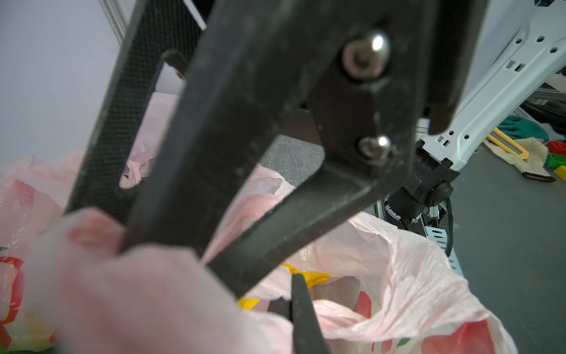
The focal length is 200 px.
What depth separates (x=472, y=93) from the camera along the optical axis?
0.273m

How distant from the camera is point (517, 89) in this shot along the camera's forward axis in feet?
0.792

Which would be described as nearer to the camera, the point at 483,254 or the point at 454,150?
the point at 454,150

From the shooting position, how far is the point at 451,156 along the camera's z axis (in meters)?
0.283

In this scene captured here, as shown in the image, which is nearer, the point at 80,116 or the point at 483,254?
the point at 483,254

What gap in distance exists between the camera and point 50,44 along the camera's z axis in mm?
438

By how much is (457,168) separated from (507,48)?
0.149m

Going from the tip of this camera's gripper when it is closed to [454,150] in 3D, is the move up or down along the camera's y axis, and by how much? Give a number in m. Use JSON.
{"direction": "up", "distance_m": 0.082}

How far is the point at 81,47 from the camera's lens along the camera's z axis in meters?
0.492

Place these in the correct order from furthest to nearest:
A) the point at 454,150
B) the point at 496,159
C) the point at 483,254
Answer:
the point at 496,159 > the point at 483,254 > the point at 454,150

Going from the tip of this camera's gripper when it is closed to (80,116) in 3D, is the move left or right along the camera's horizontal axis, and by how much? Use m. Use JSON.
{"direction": "left", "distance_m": 0.525}

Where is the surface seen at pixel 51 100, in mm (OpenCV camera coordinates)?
(-531, -157, 449)

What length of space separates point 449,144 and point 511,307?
267 mm

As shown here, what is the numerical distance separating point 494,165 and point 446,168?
1.317 ft

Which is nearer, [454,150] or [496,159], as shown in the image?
[454,150]

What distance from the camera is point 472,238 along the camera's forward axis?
1.272 feet

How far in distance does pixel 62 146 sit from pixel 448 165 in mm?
796

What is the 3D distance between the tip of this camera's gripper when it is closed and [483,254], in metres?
0.465

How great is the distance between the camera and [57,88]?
1.505ft

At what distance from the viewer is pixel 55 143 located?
1.515ft

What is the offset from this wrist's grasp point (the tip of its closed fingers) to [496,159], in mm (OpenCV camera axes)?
(578, -88, 446)

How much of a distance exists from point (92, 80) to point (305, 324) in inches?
29.46

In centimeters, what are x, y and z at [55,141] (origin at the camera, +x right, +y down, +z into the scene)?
(-53.7, -7.2, 46.3)

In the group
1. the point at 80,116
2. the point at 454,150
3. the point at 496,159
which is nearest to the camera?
the point at 454,150

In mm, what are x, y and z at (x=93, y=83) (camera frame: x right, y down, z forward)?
(-511, -228, 527)

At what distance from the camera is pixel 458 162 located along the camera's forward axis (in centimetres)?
28.2

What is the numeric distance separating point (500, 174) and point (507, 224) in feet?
0.530
